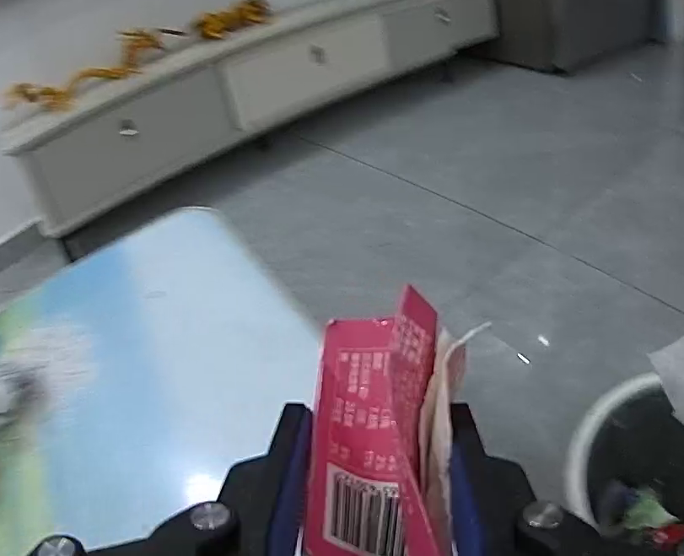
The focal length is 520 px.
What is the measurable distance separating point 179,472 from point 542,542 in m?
0.217

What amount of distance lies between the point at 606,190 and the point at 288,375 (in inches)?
44.85

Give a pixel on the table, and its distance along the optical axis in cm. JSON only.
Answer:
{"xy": [183, 356], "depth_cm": 30.8}

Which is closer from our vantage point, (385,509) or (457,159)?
(385,509)

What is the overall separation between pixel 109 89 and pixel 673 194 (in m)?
1.516

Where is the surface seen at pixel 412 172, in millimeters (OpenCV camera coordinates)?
(189, -284, 1370)

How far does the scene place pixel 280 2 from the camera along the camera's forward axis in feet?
5.382

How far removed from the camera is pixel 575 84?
5.659ft

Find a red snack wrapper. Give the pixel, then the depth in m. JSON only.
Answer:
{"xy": [377, 457], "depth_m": 0.103}

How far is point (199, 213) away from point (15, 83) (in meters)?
1.283

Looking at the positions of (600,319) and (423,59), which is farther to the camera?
(423,59)

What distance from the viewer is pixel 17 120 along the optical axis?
1282 millimetres

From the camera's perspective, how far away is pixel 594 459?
42.8cm

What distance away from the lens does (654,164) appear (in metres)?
1.212

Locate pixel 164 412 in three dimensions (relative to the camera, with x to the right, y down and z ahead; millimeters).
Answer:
(-102, 76, 277)

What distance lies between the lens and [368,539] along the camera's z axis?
3.71 inches

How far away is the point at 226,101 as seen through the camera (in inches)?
55.68

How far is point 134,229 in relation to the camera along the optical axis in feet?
4.703

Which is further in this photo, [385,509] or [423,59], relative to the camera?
[423,59]
